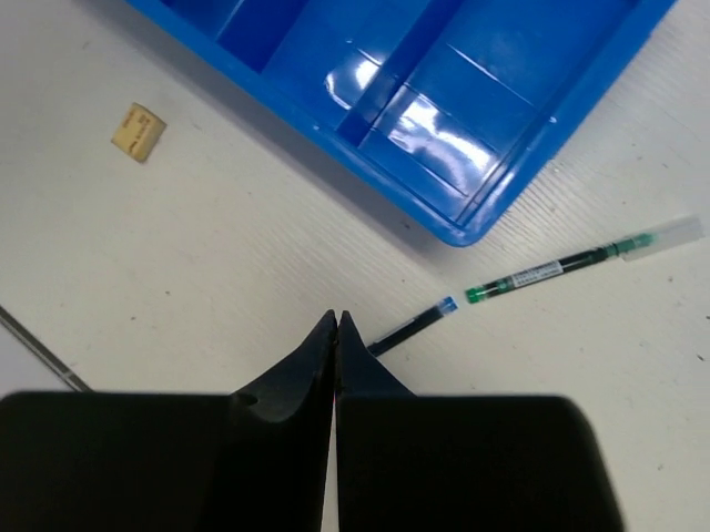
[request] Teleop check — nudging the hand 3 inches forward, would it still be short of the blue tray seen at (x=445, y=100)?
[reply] yes
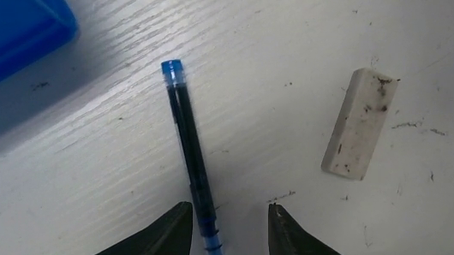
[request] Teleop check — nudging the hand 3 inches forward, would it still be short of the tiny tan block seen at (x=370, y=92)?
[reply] no
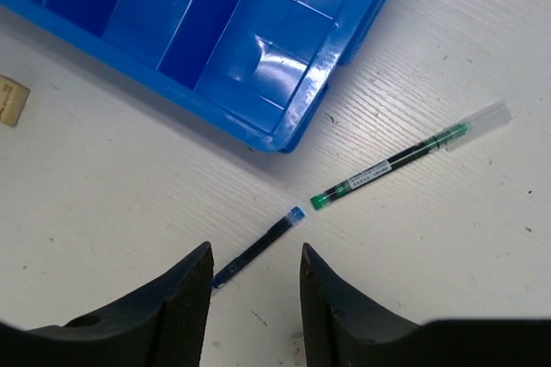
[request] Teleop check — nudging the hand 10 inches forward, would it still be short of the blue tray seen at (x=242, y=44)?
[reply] no
